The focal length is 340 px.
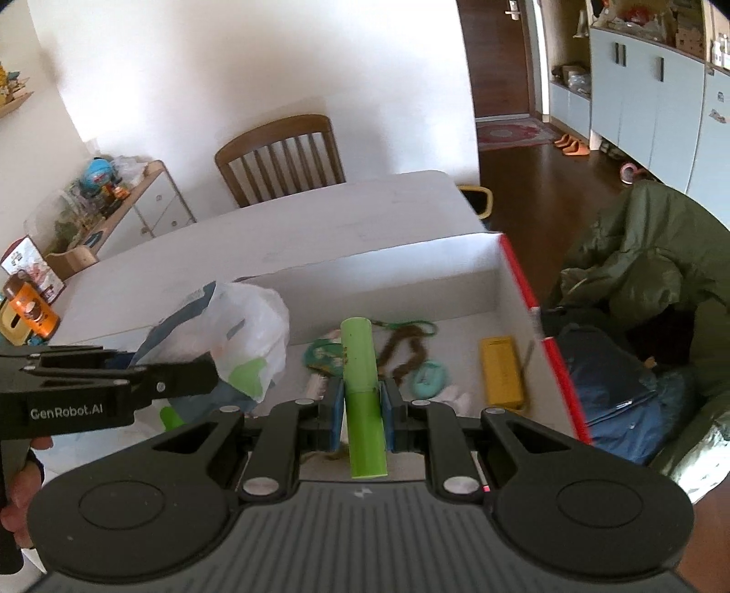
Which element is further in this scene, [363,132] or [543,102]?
[543,102]

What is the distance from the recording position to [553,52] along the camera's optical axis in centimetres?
186.3

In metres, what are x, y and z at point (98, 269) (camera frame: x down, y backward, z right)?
(-0.097, -0.744, -0.736)

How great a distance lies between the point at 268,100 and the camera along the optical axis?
107.9 cm

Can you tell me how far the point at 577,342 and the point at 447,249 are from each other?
379 millimetres

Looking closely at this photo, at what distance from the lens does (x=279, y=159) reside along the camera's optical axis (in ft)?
3.883

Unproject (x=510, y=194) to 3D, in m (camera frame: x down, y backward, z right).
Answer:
(-0.636, -1.779, 0.862)

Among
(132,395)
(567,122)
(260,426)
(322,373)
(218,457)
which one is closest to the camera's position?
(218,457)

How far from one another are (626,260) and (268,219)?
69.0 centimetres

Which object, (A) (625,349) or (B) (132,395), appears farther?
(A) (625,349)

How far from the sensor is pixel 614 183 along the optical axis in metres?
1.633

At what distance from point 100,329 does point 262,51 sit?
3.411 ft

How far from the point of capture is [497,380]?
274 mm

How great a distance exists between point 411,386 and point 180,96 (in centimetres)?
135.0

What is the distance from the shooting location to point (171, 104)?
1.019 m

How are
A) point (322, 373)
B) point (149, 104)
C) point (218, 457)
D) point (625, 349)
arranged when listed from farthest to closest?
point (149, 104), point (625, 349), point (322, 373), point (218, 457)

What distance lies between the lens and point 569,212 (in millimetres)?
1563

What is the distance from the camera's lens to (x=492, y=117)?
2519mm

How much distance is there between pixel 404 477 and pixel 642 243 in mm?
570

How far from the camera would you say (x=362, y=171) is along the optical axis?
4.354 feet

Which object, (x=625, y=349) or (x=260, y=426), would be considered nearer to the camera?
(x=260, y=426)

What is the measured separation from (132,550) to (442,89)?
1.382 metres

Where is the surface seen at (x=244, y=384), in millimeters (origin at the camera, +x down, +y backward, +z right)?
(44, -177, -65)
